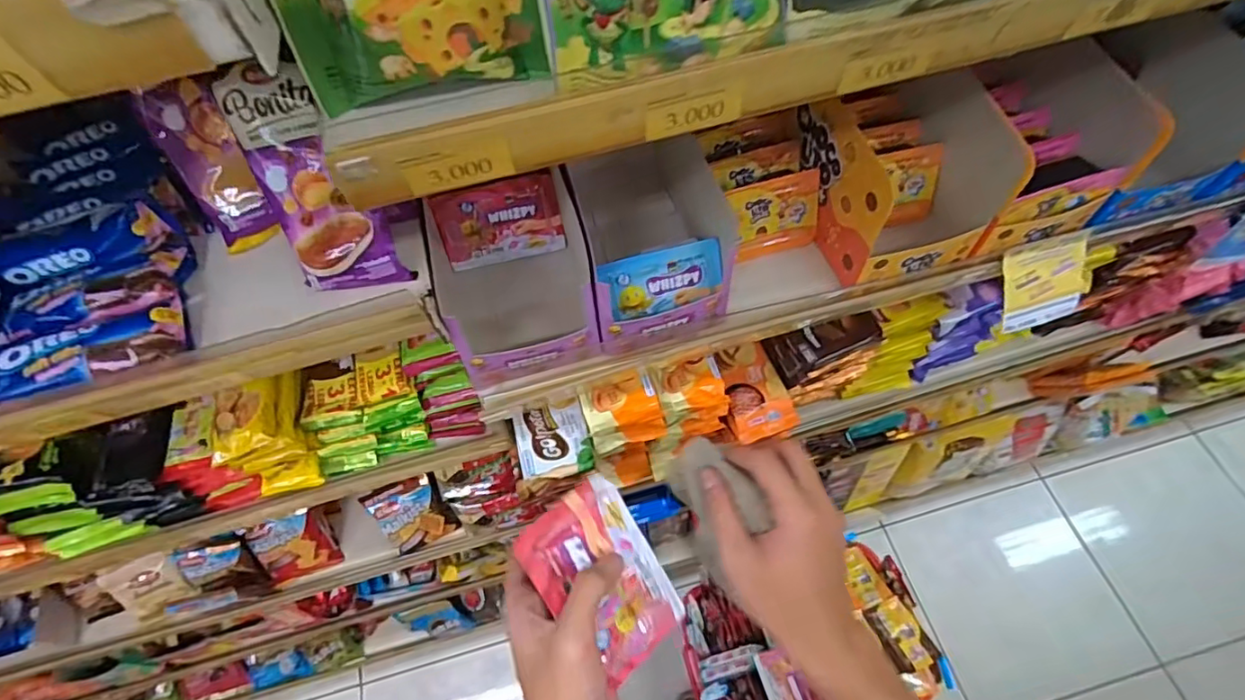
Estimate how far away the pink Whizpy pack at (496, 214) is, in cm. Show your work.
Edge pixels: (439, 235), (560, 208)
True size ≈ 11.3 cm
Apparent size = √((560 − 439)² + (235 − 208)²) = 124 px
Focal length ≈ 580 px
Depth = focal length × true size ÷ apparent size = 580 × 11.3 ÷ 124 = 52.9 cm
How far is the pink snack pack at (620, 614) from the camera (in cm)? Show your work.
Edge pixels: (566, 493), (688, 689)
True size ≈ 13.9 cm
Apparent size = √((688 − 566)² + (689 − 493)²) = 231 px
Depth = focal length × true size ÷ apparent size = 580 × 13.9 ÷ 231 = 34.9 cm
